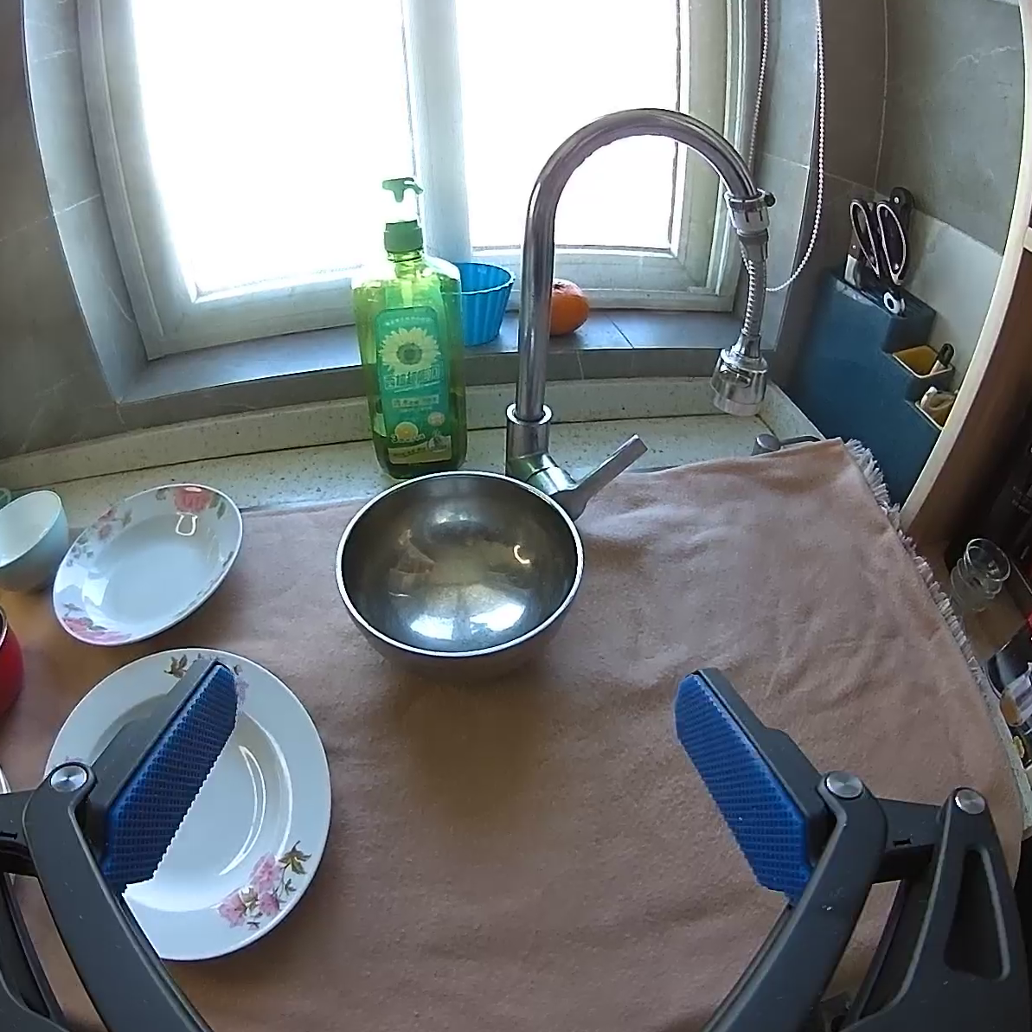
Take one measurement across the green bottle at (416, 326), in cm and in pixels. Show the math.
Actual size ≈ 8.6 cm
Endpoints: (357, 332), (461, 323)
Size in the image = √((461 − 357)² + (332 − 323)²) = 104 px
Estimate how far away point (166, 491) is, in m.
0.437
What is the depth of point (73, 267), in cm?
41.2
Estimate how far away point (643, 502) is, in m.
0.435
